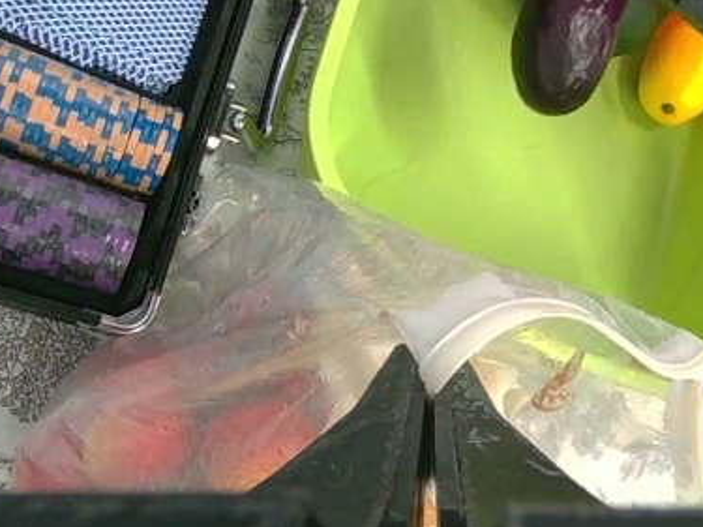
- Would you say the point at (263, 152) is behind the point at (92, 376), depth-wise, from the camera's view?
- yes
- what is distance between the point at (263, 152) and the point at (687, 68)
Report lengths in cm. Reply in plain English.
- Measured point to point, the point at (263, 152) and the point at (687, 68) are 26.8cm apart.
- Depth reading at the point at (57, 452), in cm? Reply in plain English.
- The point at (57, 452) lies at roughly 31.5cm from the camera.
- is the point at (231, 496) behind the point at (687, 68) depth-wise
- no
- 25cm: is the point at (690, 317) farther than that from the camera?
- yes
- distance from camera to the point at (235, 74), in cm? Reply in plain English.
- The z-distance from the camera to the point at (235, 74) is 40.0cm.
- How far are the point at (92, 376) and the point at (235, 74) from each other, in cm? Reply in plain English.
- A straight line from the point at (92, 376) to the point at (235, 74) would be 15.8cm long.
